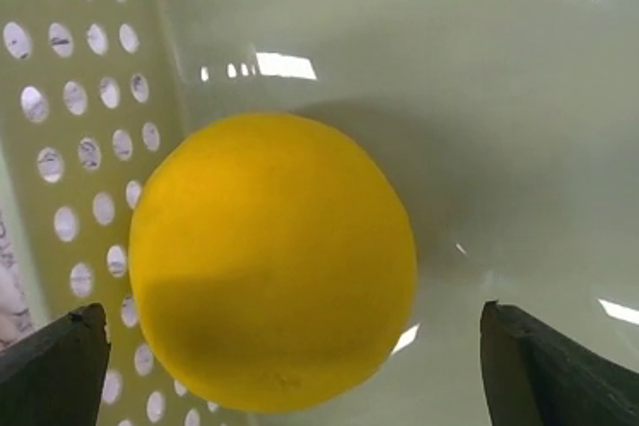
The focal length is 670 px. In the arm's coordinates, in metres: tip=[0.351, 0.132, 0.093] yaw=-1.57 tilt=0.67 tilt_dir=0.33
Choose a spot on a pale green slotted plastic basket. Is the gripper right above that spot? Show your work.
Pale green slotted plastic basket: pixel (28, 76)
Going straight down, the gripper lands at: (298, 319)
Gap right in the image ≈ -0.067 m
Gap up in the image ≈ 0.055 m
Image right, in the arm's axes = (cos(yaw), sin(yaw)) = (cos(-1.57), sin(-1.57)) = (0.001, -1.000)
Image up, in the arm's axes = (-sin(yaw), cos(yaw)) = (1.000, 0.001)
Move = gap right · image right + gap up · image up = -0.067 · (0.001, -1.000) + 0.055 · (1.000, 0.001) = (0.055, 0.067) m
Target = tip + move = (0.351, 0.132) + (0.055, 0.067) = (0.406, 0.199) m
Length of the move = √(0.055² + 0.067²) = 0.087 m
Lined up (within 0.02 m)? 0.087 ≥ 0.02, so no
